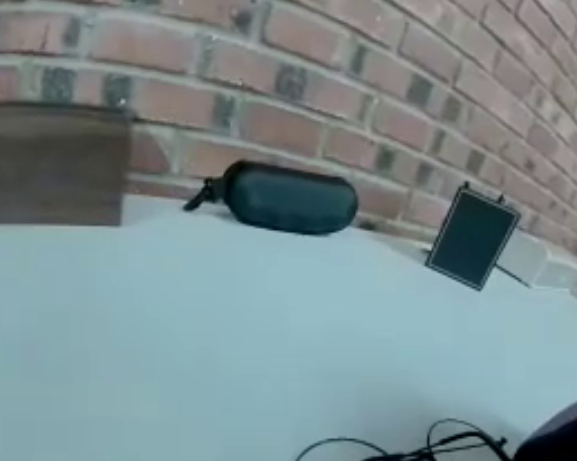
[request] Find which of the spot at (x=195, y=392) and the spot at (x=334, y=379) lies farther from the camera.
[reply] My answer is the spot at (x=334, y=379).
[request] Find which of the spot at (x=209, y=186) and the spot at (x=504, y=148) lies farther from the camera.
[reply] My answer is the spot at (x=504, y=148).
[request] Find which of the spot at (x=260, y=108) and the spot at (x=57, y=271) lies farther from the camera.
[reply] My answer is the spot at (x=260, y=108).
